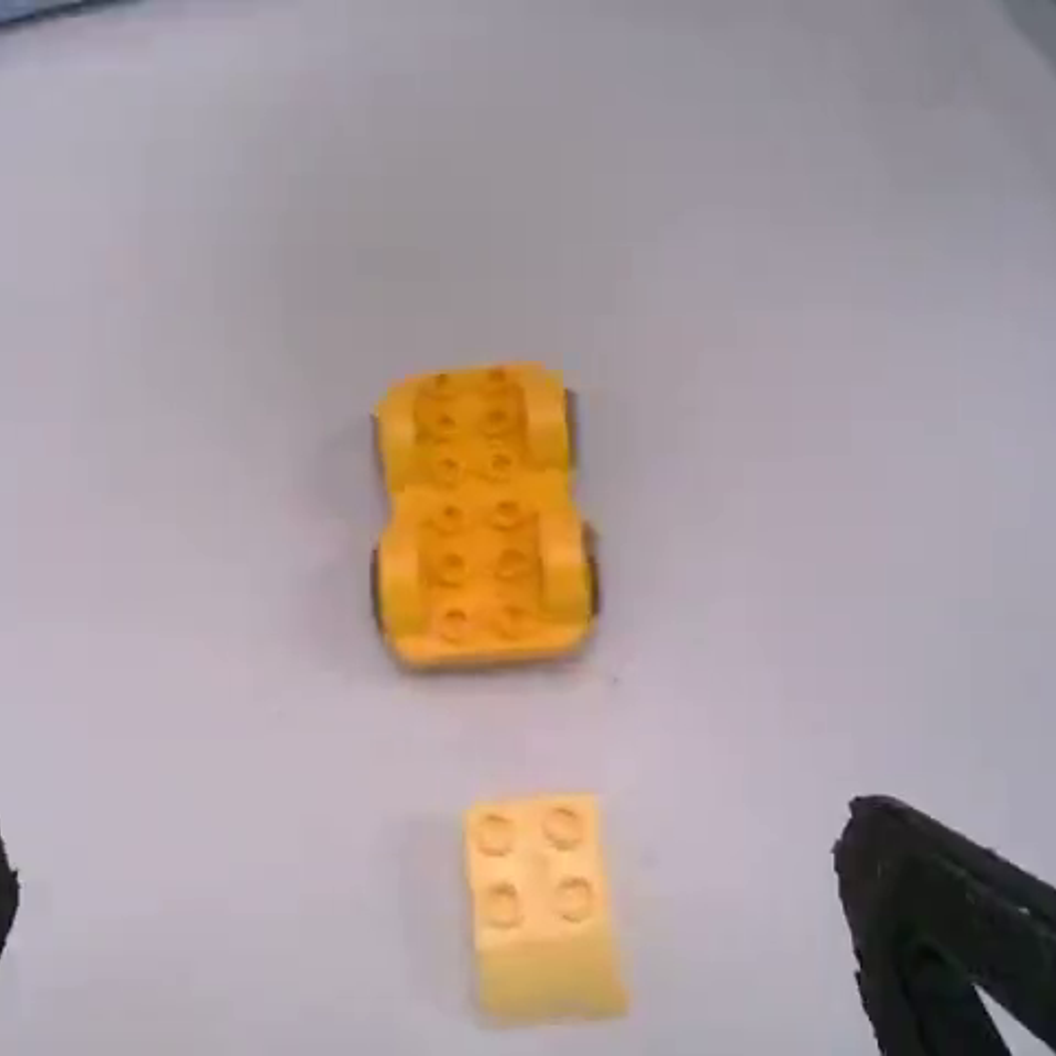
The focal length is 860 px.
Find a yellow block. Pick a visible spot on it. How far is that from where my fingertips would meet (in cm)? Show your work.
Where the fingertips would meet: pixel (428, 848), depth ~ 9.5 cm
Yellow block: pixel (485, 562), depth ~ 23.5 cm
Forward = object depth - fingertip depth = 23.5 - 9.5 = 14.0 cm
Right of the fingertips ~ 1.6 cm
Down from the fingertips ~ -2.7 cm
Distance = sqrt(forward**2 + right**2 + down**2) = sqrt(14.0**2 + 1.6**2 + (-2.7)**2) = 14.3 cm
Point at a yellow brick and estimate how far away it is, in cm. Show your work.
Position in the image: (544, 933)
Edges: (473, 916), (609, 904)
Size in the image = sqrt((609 - 473)**2 + (916 - 904)**2) = 137 px
Physical size ~ 3.1 cm
Depth = focal length * physical size / size in the image = 860 * 3.1 / 137 = 19.5 cm
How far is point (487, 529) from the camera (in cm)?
23.9
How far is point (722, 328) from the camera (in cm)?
29.0
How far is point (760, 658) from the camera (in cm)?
23.5
